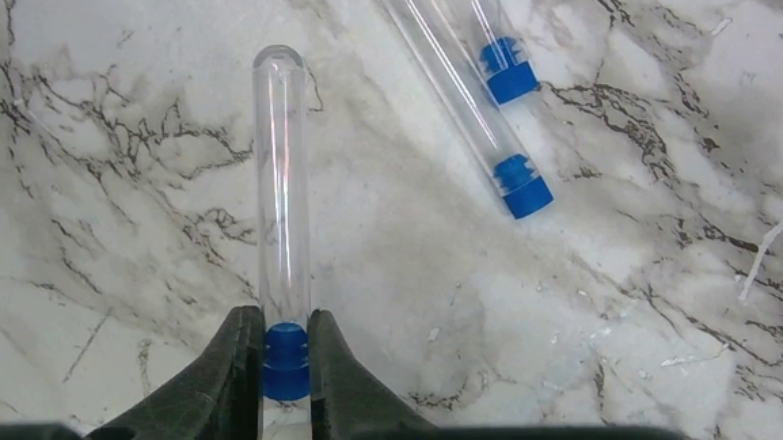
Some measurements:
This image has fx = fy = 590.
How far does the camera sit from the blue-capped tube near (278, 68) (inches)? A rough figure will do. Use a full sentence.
The blue-capped tube near (278, 68) lies at roughly 7in from the camera.
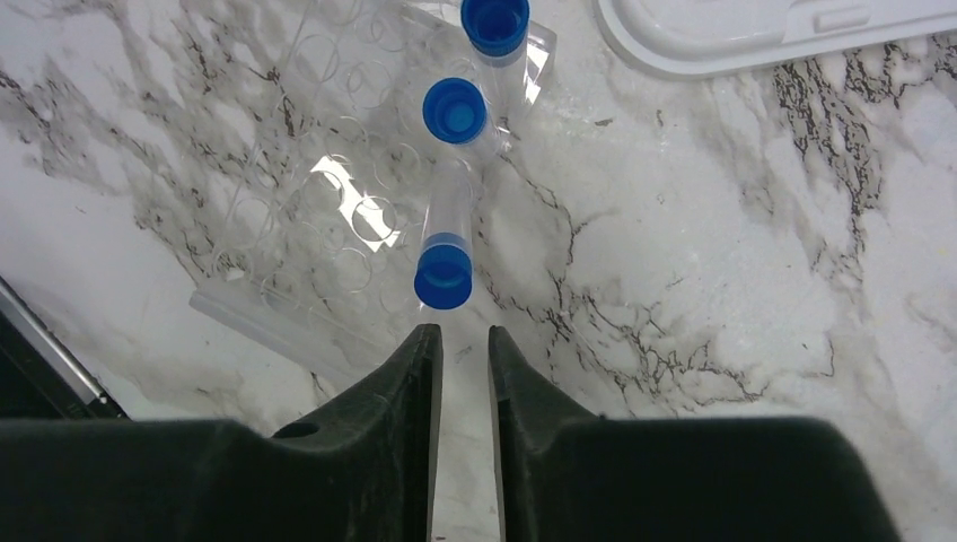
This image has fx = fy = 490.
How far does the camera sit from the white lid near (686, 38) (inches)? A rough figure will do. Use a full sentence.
The white lid near (686, 38) lies at roughly 6in from the camera.
